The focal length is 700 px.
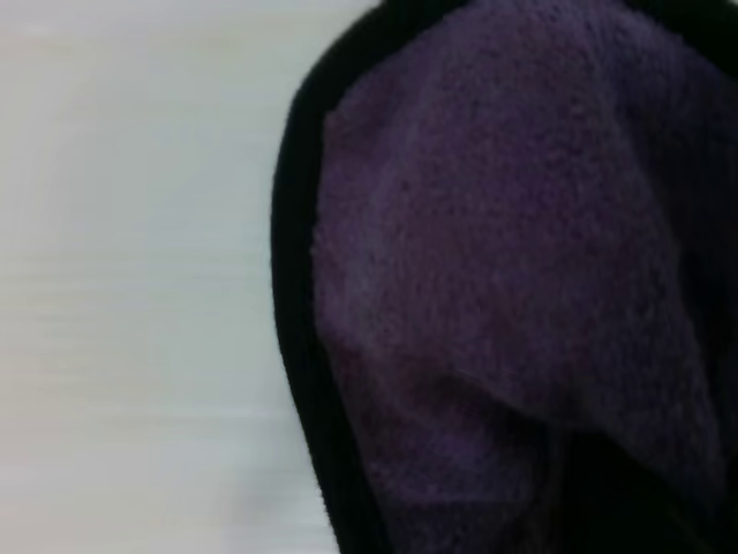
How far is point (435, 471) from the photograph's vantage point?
125 mm

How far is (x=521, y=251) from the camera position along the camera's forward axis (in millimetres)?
119

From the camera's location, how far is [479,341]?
4.78 inches

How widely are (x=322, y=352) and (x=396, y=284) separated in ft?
0.069

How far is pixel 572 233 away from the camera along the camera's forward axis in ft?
0.378

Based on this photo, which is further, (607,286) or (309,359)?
(309,359)

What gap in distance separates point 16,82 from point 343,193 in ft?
0.208

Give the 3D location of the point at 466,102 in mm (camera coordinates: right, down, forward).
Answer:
(18, -32, 123)

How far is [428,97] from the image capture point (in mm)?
127

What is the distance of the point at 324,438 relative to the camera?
0.132 m

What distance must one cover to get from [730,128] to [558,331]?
43 millimetres

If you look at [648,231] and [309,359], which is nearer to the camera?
[648,231]

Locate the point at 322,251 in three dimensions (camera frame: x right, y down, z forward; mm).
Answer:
(-8, -6, 135)

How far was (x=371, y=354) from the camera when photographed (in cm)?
12.9

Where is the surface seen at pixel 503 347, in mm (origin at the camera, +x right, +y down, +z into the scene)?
(24, 11, 120)

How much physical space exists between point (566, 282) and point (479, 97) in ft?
0.116

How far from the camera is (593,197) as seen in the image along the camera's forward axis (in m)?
0.114

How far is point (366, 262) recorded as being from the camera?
5.10 inches

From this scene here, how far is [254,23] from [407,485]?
8.8cm

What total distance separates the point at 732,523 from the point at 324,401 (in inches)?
2.75
